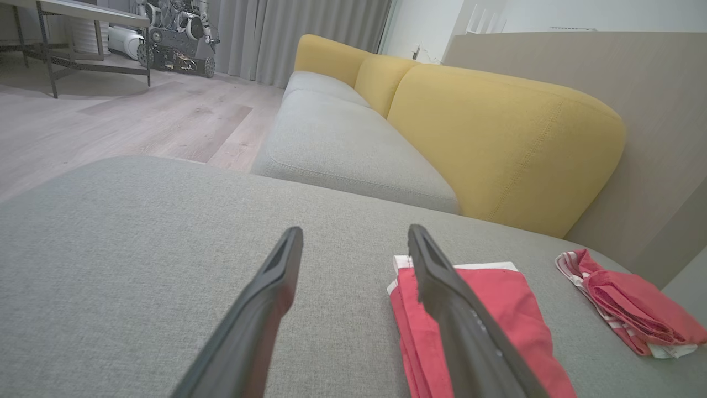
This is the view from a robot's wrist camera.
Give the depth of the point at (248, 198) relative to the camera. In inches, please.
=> Roughly 14.8 in from the viewpoint.
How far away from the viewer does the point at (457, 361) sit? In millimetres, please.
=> Somewhere near 65 mm.
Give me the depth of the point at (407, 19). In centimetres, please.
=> 250.9 cm.
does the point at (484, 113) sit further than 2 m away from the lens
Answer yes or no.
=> no
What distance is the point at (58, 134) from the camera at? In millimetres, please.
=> It's 1065 mm away.
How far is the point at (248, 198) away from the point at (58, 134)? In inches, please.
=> Best guess: 52.4 in.
